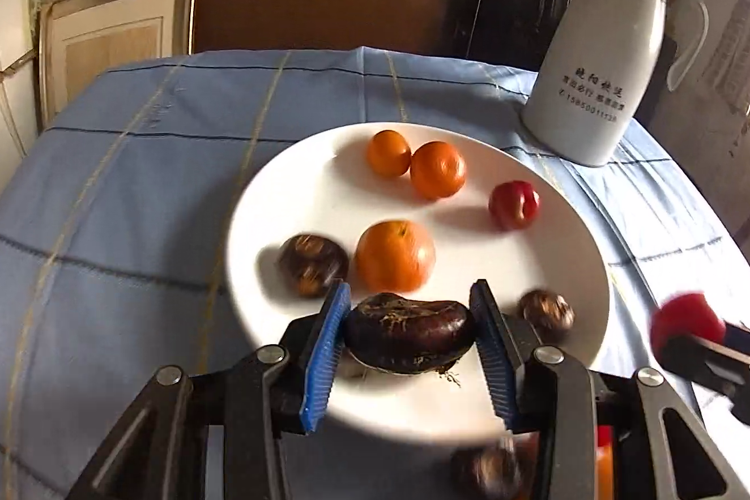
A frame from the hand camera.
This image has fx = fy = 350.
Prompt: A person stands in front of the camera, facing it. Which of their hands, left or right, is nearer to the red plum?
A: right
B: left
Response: B

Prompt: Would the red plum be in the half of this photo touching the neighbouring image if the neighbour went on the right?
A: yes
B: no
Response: A

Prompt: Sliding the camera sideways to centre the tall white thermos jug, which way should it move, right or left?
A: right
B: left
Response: A

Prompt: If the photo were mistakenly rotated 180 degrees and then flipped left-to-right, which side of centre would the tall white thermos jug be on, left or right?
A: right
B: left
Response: A

